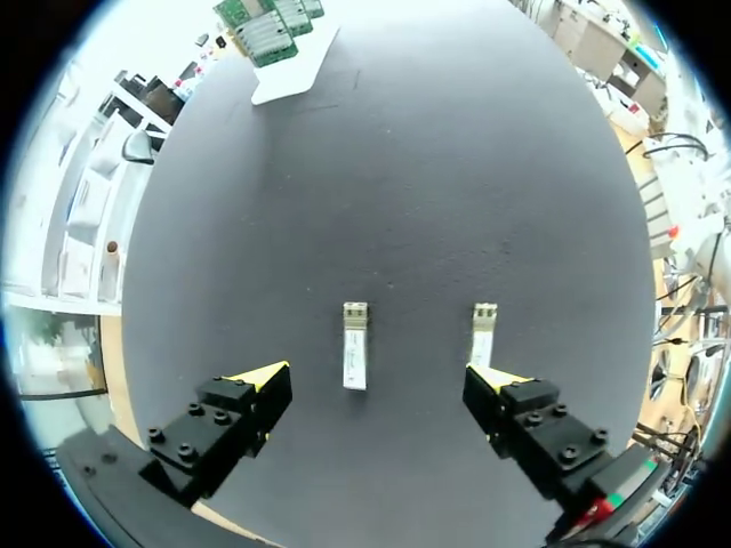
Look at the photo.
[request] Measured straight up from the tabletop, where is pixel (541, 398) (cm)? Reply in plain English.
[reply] Its height is 7.4 centimeters.
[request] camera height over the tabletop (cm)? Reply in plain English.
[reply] The camera is at 15.1 centimeters.
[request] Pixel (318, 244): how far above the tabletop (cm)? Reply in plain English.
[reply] Its height is 0.0 centimeters.
